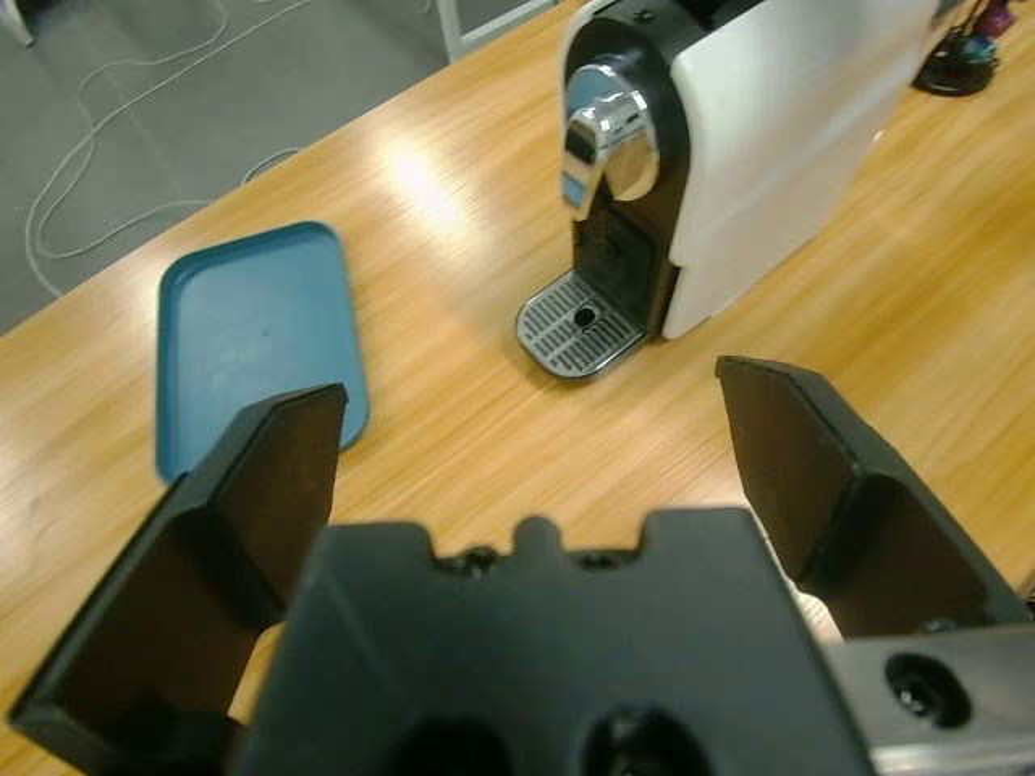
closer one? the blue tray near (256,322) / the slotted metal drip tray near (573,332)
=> the slotted metal drip tray
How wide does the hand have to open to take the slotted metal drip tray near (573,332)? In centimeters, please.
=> about 8.1 centimeters
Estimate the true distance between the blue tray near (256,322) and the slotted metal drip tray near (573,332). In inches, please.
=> about 11.1 inches
